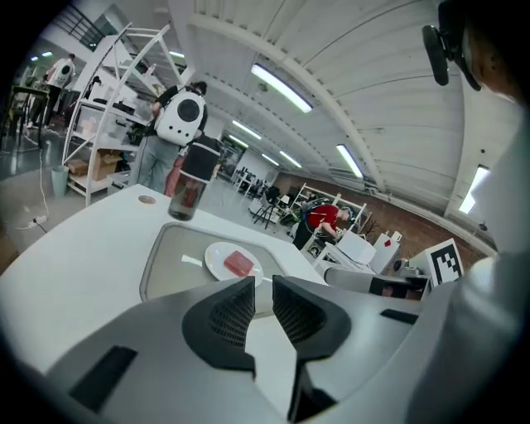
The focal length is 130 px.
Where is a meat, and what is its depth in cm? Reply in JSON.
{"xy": [236, 262], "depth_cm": 27.4}
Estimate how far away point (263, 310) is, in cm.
21.2
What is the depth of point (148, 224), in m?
0.243
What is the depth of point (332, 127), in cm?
228.7
